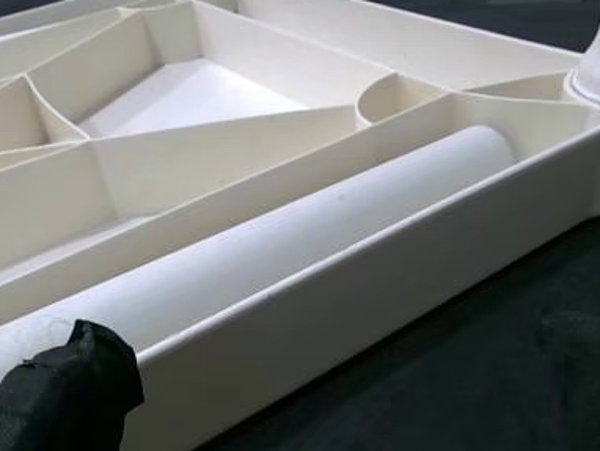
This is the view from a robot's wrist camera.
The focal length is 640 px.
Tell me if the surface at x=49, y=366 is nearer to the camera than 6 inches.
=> Yes.
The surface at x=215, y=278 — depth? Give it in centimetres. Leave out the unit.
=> 16
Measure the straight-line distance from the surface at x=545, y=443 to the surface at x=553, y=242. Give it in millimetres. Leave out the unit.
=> 78
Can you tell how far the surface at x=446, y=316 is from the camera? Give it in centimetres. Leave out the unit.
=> 19
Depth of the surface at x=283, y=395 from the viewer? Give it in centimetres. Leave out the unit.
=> 17
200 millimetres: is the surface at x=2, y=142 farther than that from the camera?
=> Yes.
